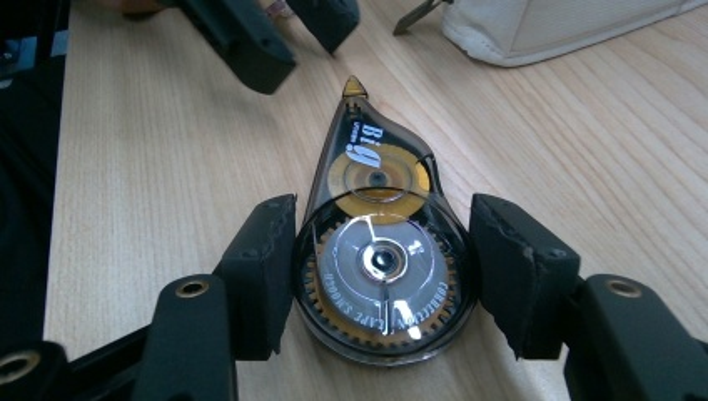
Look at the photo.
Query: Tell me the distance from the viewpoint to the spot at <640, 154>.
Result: Maybe 12.5cm.
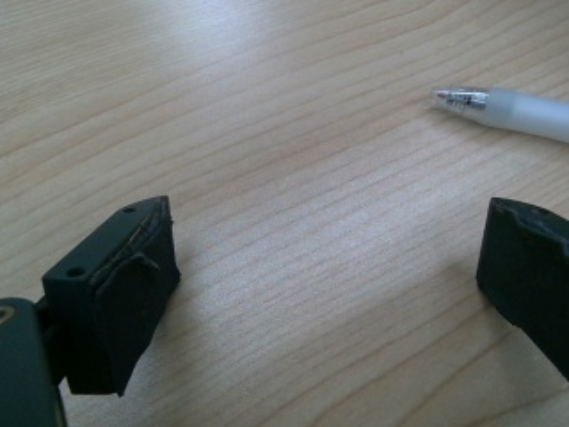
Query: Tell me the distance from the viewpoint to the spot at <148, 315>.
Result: Maybe 7.6cm.
